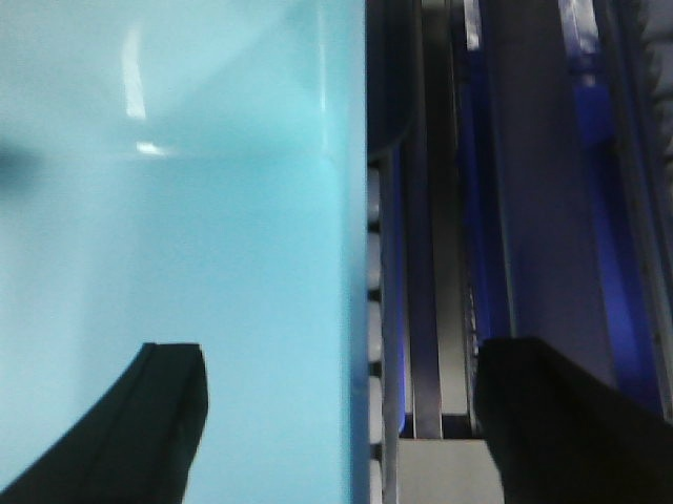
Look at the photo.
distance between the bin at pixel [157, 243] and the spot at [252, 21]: 0.10 m.
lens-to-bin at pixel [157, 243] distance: 0.22 m.
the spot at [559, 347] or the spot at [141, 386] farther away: The spot at [559, 347].
